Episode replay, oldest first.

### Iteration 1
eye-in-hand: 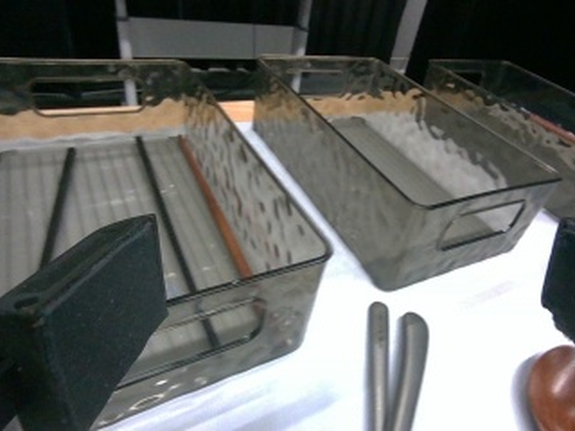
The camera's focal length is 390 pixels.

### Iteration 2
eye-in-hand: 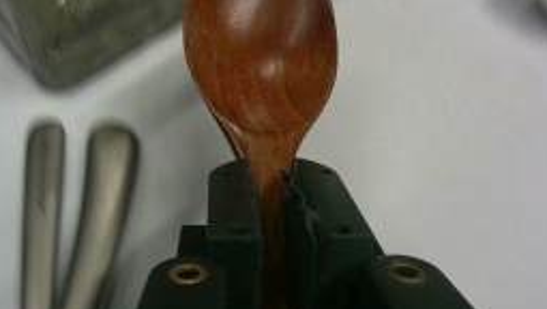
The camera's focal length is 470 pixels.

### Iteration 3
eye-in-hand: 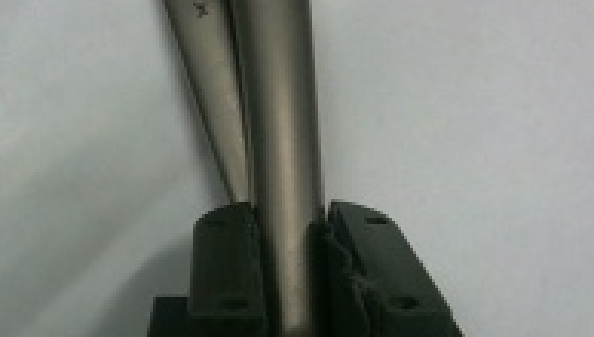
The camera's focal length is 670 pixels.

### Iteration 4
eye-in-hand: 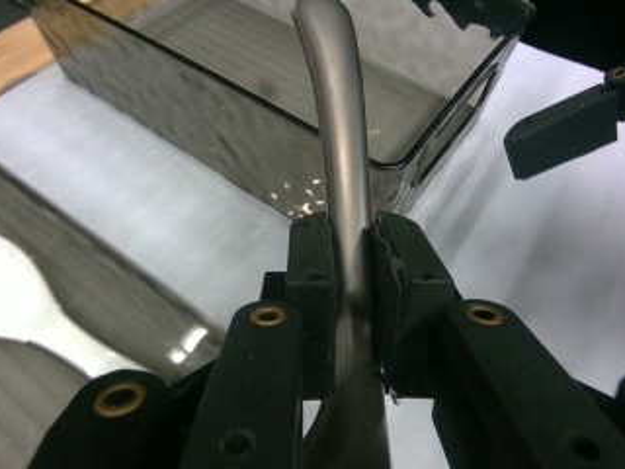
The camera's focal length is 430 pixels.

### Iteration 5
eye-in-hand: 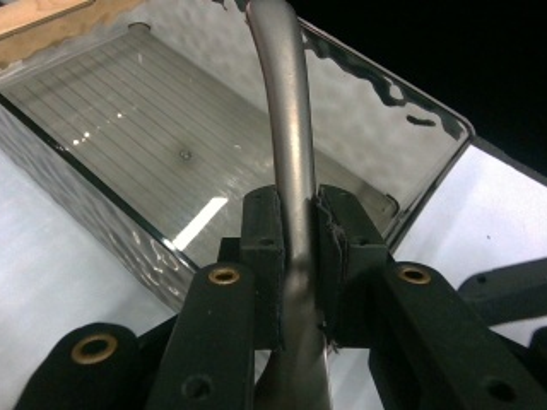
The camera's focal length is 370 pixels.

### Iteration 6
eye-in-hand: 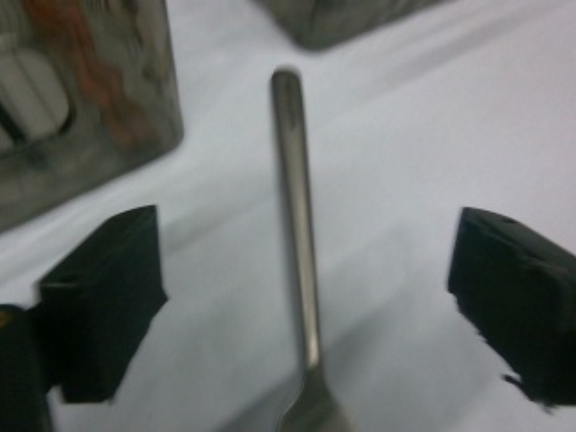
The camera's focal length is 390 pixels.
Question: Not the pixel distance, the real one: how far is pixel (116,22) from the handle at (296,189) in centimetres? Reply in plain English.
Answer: ~7.7 cm

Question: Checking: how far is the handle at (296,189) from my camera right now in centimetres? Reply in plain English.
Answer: That's 14.4 cm.

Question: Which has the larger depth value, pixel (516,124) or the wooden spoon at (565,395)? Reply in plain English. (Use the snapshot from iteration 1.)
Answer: Pixel (516,124), it's more distant.

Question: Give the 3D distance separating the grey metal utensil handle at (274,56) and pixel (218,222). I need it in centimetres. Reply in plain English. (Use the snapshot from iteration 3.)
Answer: That's roughly 2.7 cm.

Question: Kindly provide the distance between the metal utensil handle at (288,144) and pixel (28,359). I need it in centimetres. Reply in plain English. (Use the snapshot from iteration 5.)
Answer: Estimated: 15.9 cm.

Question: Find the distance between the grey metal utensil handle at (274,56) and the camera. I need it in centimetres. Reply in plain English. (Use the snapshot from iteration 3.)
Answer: I'd say 10.3 cm.

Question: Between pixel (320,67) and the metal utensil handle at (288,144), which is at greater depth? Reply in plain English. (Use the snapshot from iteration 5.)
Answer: Pixel (320,67) is more distant.

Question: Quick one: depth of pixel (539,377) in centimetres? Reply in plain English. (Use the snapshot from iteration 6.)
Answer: Estimated at 7.0 cm.

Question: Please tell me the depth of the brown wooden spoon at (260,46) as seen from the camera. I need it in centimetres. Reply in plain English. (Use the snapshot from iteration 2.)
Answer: Roughly 11.2 cm.

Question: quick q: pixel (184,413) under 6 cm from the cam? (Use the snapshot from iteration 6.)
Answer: no

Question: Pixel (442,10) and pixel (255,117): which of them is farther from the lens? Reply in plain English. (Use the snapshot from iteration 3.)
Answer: The farther one is pixel (442,10).

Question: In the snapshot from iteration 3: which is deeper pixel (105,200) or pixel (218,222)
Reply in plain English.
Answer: Pixel (105,200) is the more distant one.

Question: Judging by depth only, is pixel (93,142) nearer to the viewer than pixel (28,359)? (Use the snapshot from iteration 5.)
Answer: no

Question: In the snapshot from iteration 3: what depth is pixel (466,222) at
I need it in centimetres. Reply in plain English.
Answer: Roughly 12.1 cm.

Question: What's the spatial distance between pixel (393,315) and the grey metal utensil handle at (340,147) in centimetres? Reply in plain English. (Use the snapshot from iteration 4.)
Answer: I get 4.1 cm.

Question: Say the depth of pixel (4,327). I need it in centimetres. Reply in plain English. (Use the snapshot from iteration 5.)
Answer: 16.9 cm from the camera.

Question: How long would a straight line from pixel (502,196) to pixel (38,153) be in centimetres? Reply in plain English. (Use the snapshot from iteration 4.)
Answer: Roughly 28.5 cm in a straight line.

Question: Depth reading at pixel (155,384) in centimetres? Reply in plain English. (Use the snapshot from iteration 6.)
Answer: 10.9 cm from the camera.

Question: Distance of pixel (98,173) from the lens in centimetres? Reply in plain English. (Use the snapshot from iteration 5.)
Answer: It's about 22.0 cm away.

